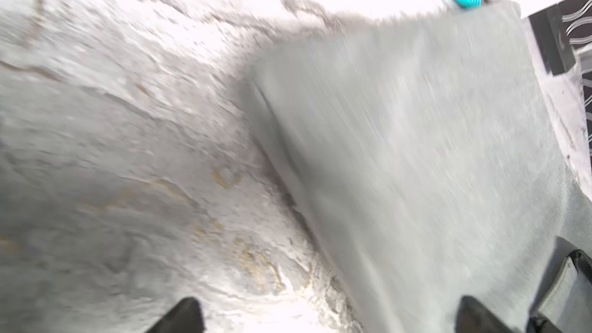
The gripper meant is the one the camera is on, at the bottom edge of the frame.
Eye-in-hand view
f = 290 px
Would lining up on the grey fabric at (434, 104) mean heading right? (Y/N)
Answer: Y
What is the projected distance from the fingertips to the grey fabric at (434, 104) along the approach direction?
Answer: 16.3 centimeters
